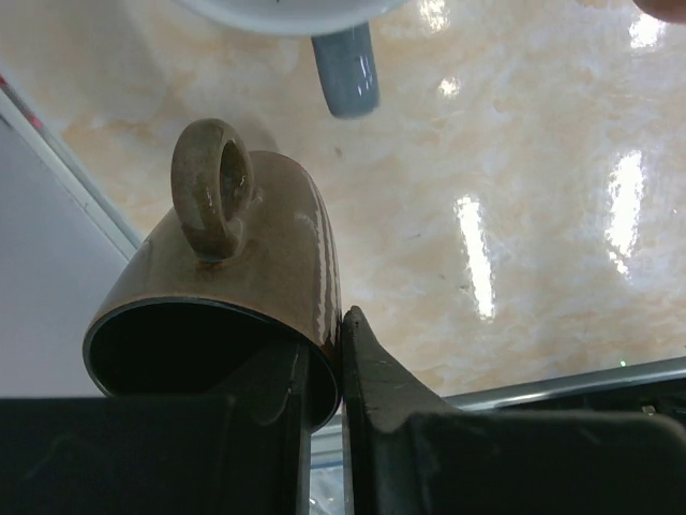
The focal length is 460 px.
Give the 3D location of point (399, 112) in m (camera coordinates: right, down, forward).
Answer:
(0.022, -0.057, 0.184)

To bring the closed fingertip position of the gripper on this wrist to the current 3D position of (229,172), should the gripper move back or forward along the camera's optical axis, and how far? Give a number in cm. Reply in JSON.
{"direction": "back", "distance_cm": 3.5}

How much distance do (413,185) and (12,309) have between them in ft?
0.639

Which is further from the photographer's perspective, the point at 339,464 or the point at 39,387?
the point at 339,464

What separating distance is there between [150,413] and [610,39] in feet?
0.637

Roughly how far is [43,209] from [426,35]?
0.211 meters

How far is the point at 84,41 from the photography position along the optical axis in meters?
0.161

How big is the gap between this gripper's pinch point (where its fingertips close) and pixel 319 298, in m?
0.035

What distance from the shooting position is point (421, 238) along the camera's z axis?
23.1cm

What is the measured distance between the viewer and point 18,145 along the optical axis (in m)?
0.235

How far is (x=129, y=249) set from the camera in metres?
0.287

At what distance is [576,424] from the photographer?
0.110 ft

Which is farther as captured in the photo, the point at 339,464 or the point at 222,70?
the point at 339,464

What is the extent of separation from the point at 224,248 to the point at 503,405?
294 millimetres

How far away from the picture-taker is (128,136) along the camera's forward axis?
0.188 meters

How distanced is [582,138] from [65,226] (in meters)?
0.263

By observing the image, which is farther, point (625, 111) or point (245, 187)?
point (625, 111)

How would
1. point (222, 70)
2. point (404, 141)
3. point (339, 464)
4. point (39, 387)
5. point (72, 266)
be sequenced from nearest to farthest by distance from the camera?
point (222, 70) → point (404, 141) → point (39, 387) → point (72, 266) → point (339, 464)

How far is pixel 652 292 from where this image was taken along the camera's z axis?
263 millimetres

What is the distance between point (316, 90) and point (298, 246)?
8.2 centimetres

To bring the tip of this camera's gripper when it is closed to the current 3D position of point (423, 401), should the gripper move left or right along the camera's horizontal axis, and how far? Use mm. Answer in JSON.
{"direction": "right", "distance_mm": 19}

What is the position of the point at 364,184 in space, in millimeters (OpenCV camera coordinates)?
(10, -33, 208)

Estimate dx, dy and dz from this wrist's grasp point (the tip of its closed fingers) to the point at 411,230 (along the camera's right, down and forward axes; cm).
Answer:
(3.8, -3.3, 7.8)

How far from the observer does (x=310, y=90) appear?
0.177m

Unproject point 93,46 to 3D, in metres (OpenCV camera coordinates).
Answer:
(-0.090, -0.076, 0.163)

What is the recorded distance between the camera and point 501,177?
207mm

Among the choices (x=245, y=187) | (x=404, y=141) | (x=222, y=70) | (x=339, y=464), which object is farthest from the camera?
(x=339, y=464)
